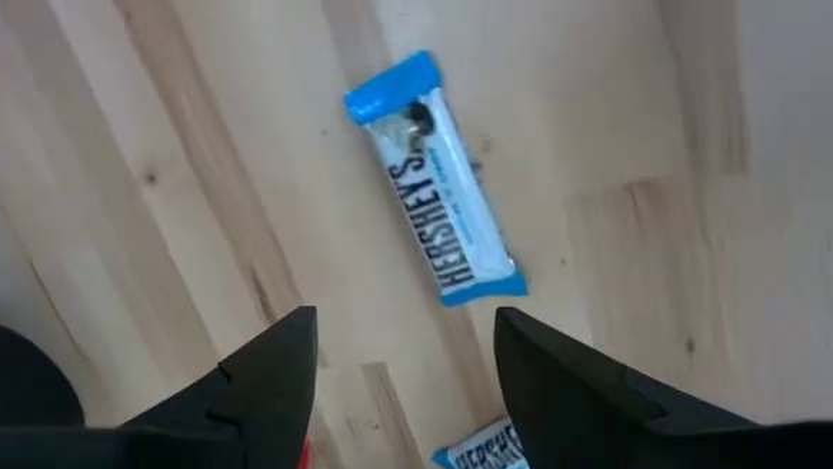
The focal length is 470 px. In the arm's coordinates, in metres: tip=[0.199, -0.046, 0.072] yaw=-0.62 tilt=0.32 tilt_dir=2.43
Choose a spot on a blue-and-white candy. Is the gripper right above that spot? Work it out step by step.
Blue-and-white candy: pixel (437, 218)
Where the gripper would land: (461, 245)
Gap right in the picture ≈ -0.009 m
Gap up in the picture ≈ 0.009 m
Picture right, in the arm's axes = (cos(yaw), sin(yaw)) = (cos(-0.62), sin(-0.62)) = (0.814, -0.581)
Picture up, in the arm's axes = (-sin(yaw), cos(yaw)) = (0.581, 0.814)
Move = gap right × picture right + gap up × picture up = -0.009 × (0.814, -0.581) + 0.009 × (0.581, 0.814) = (-0.002, 0.013) m
Target = tip + move = (0.199, -0.046) + (-0.002, 0.013) = (0.197, -0.033) m
Length of the move = √((-0.002)² + 0.013²) = 0.013 m
Lined up (within 0.02 m)? 0.013 < 0.02, so yes
